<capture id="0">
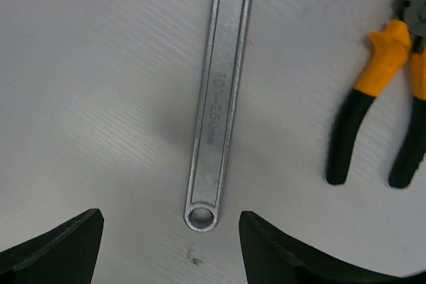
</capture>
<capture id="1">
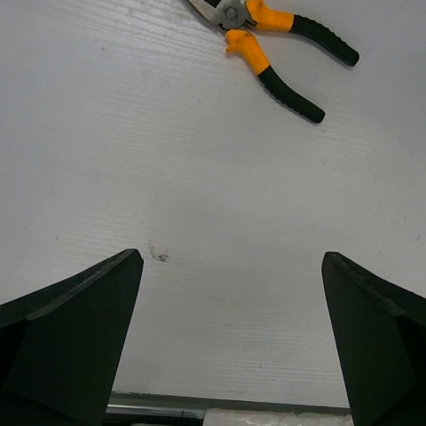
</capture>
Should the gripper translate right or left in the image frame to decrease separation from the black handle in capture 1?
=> Right.
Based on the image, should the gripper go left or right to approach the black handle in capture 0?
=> Right.
